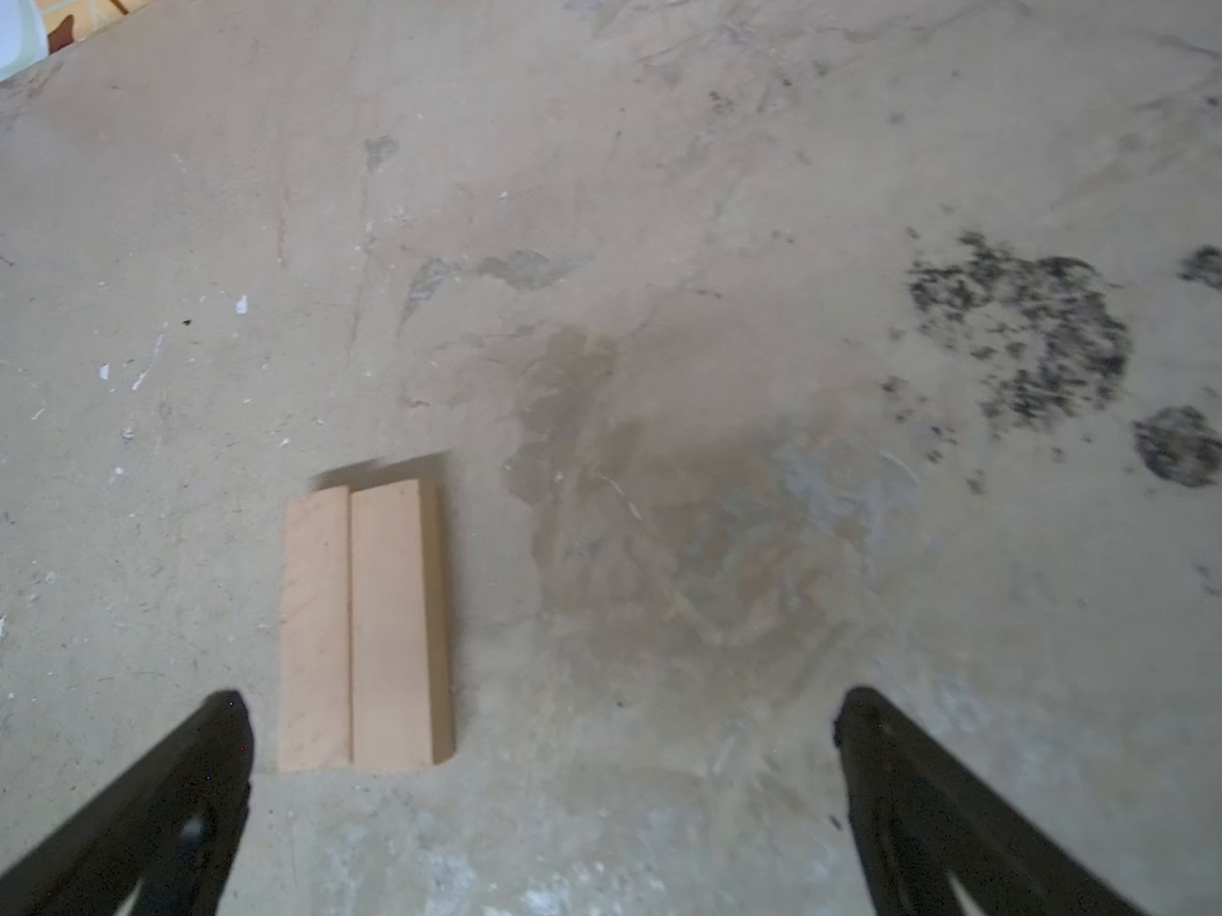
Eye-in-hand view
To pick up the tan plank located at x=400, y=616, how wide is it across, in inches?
Looks like 1.1 inches.

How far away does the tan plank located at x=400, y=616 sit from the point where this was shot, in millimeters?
I'd say 177 millimeters.

